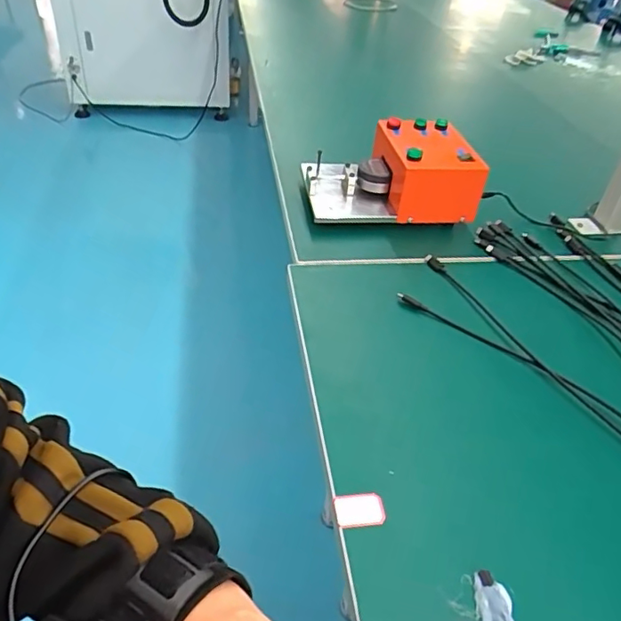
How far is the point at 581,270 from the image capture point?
0.657 meters

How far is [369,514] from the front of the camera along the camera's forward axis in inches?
15.40

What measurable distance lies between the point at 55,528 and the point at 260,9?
8.034 ft

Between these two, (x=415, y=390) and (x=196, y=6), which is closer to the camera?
(x=415, y=390)

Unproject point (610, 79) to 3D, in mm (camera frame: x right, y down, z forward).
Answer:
(748, -575, 1343)

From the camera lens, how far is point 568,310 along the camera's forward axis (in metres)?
0.586

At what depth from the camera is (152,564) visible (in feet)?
0.893

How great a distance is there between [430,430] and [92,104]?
260.6cm

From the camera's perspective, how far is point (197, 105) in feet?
8.552

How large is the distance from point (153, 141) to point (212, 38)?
1.805ft

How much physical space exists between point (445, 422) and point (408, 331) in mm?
106

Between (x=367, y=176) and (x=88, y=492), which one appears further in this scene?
(x=367, y=176)

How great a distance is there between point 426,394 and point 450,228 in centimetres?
27.3

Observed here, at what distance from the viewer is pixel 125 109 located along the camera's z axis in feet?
8.625

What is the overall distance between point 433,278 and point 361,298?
93 mm

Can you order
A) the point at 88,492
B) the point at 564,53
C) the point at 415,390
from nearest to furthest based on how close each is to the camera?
the point at 88,492 → the point at 415,390 → the point at 564,53

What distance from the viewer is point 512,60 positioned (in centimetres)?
144.5

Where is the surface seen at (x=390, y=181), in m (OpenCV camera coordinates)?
(0.102, -0.165, 0.693)

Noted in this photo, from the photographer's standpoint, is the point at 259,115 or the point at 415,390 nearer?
the point at 415,390

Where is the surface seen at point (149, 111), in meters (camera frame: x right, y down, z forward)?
(-0.774, -0.959, 2.600)

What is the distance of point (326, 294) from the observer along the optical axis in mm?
588

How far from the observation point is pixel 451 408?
492mm

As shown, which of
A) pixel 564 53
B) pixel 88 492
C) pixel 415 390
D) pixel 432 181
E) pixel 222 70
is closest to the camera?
pixel 88 492
